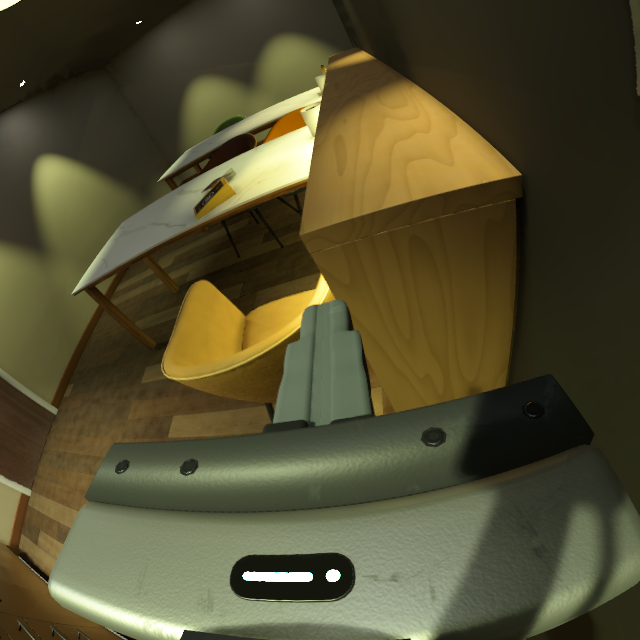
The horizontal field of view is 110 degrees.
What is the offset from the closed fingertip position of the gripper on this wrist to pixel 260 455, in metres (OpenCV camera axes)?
(-0.016, 0.027, -0.090)

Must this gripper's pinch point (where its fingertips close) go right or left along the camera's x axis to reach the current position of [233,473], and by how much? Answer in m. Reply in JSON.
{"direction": "left", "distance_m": 0.021}

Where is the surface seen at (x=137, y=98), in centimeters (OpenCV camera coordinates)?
(-288.6, -350.3, 387.2)

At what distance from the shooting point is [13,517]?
157.3 centimetres

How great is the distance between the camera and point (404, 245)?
1.465 feet

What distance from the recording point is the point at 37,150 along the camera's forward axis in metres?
2.42

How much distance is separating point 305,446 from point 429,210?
40.5 cm

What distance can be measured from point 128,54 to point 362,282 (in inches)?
223.12

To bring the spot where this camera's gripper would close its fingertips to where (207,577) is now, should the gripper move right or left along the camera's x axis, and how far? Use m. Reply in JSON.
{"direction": "left", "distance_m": 0.022}

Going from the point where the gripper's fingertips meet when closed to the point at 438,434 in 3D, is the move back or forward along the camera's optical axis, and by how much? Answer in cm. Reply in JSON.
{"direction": "back", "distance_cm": 9.7}

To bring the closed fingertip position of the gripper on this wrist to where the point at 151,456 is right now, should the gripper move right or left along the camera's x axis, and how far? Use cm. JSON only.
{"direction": "left", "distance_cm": 4.4}

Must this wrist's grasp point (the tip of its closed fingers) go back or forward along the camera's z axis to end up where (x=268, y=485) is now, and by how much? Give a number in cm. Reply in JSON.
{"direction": "back", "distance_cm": 9.7}

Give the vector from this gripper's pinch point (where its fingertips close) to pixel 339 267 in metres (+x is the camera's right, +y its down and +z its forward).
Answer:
(0.025, -0.078, 0.330)

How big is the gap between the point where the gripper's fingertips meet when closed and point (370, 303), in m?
0.40

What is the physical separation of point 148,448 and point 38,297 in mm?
3609

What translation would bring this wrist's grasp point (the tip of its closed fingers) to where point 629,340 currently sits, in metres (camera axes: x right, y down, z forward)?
(0.257, 0.017, 0.041)

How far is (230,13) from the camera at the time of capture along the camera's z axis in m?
3.02

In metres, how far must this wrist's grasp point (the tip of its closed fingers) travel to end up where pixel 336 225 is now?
0.30

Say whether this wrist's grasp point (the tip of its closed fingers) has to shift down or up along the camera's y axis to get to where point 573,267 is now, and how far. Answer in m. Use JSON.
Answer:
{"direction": "up", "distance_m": 0.057}

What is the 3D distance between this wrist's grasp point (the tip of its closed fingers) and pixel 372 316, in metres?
0.42
